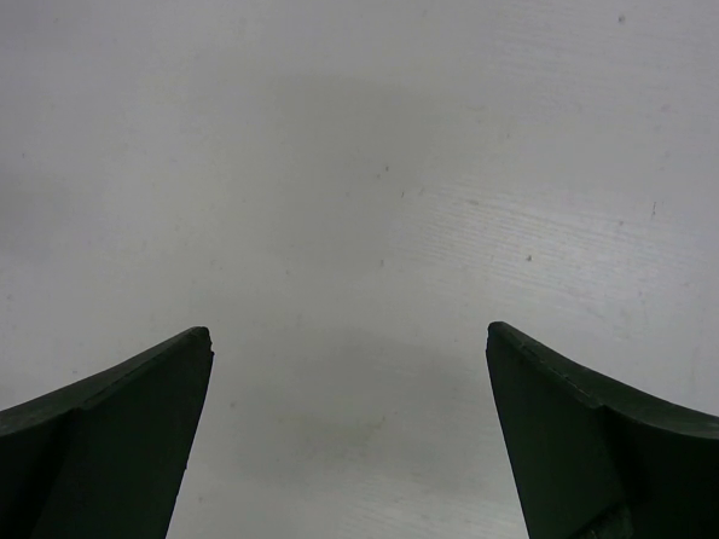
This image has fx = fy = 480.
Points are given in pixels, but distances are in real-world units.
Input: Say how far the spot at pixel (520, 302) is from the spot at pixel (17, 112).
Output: My estimate is 37.4 centimeters.
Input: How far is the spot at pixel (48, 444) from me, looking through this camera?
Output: Its depth is about 7.3 centimeters.
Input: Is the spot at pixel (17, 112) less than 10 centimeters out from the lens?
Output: No
